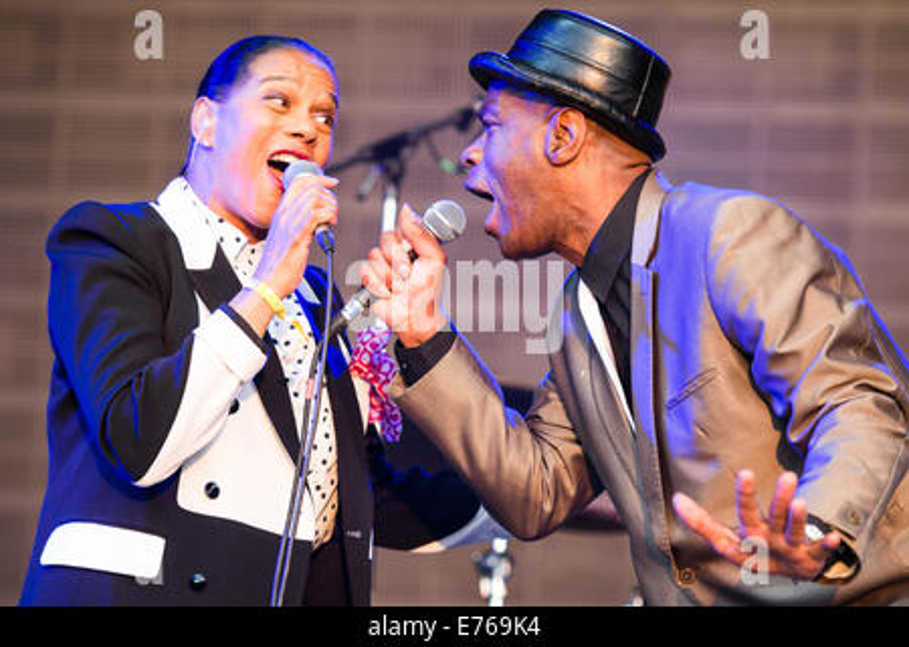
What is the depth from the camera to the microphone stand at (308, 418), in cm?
385.6
